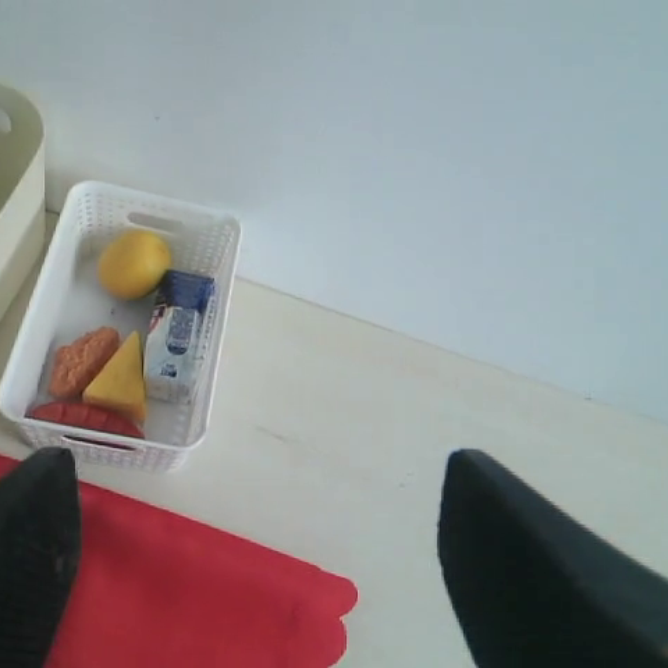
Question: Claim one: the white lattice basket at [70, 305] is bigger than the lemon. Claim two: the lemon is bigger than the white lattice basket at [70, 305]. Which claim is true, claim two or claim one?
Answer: claim one

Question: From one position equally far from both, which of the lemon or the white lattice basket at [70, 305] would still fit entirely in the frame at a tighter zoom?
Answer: the lemon

